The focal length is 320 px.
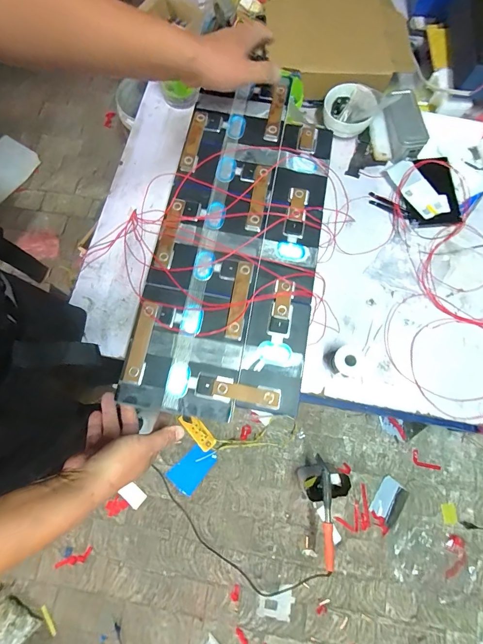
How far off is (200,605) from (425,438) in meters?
1.015

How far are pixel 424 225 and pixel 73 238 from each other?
1418mm

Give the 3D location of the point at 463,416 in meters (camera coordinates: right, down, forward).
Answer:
(0.402, 0.170, 0.578)

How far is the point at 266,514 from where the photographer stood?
1179 mm

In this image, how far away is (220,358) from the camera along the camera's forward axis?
411 millimetres

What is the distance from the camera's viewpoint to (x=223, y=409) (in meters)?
0.394

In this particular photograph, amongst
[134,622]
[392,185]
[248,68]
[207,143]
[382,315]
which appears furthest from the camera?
[134,622]

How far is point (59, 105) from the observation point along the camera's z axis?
168.8 centimetres

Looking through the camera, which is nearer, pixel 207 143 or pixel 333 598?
pixel 207 143

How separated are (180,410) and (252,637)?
1189mm

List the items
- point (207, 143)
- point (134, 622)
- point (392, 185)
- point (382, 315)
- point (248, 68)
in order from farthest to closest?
point (134, 622)
point (392, 185)
point (382, 315)
point (207, 143)
point (248, 68)

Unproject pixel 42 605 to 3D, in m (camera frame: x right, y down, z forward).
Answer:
(-0.678, 0.965, 1.089)

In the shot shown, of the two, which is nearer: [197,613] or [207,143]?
[207,143]

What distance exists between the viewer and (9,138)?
1.620 metres

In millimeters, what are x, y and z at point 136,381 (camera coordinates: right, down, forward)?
(-130, 74, 397)

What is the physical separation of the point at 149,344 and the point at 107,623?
1.248 meters

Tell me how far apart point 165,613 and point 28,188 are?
1880 mm

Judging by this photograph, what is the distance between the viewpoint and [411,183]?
68.3cm

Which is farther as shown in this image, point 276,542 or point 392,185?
point 276,542

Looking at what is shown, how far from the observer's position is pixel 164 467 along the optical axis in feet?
3.976

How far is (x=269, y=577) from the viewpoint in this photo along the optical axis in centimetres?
111.5

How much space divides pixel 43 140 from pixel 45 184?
26.3cm

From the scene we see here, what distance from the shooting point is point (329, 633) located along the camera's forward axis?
108.1cm
